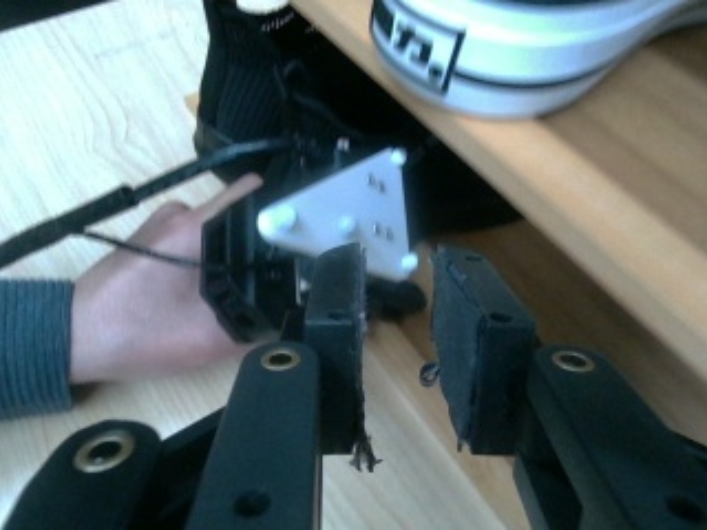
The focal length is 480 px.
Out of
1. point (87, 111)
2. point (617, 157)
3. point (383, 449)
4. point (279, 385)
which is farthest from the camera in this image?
point (87, 111)

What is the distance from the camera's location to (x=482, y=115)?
13.0cm

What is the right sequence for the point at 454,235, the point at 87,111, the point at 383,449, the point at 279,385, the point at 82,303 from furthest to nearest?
the point at 87,111, the point at 454,235, the point at 383,449, the point at 82,303, the point at 279,385

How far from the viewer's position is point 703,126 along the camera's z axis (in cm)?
14.5

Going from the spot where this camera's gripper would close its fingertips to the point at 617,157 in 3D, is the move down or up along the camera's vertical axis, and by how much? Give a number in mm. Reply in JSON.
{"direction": "up", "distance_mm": 36}

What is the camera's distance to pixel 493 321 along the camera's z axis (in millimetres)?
76

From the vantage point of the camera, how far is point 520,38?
0.368ft

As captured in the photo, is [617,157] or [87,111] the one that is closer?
[617,157]

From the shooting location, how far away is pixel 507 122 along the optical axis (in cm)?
13.3

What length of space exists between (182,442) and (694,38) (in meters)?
0.208

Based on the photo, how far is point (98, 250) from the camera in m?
0.326

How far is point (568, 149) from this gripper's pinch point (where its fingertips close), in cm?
6.5

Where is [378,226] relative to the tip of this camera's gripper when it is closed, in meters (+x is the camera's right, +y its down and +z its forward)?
(0.001, -0.020, 0.060)

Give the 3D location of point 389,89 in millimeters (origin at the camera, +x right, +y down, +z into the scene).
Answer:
(11, -54, 148)

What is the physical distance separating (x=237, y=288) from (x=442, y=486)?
161mm

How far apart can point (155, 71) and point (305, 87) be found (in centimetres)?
26.7

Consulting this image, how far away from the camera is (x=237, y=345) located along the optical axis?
23.3cm

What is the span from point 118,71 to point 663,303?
46.0 cm

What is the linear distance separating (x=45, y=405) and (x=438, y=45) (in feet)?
0.757

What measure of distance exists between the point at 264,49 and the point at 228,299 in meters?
0.160

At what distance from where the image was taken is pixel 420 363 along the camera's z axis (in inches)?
11.52

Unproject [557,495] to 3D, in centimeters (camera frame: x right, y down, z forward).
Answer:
(2.8, 3.2, 6.6)

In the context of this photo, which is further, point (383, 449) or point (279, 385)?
point (383, 449)

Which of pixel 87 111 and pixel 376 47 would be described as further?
pixel 87 111

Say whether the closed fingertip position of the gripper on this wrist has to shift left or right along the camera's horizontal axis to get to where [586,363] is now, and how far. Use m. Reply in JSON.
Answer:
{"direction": "right", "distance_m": 0.027}

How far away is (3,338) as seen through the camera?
20.4cm

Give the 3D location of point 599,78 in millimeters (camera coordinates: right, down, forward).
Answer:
(72, -54, 139)
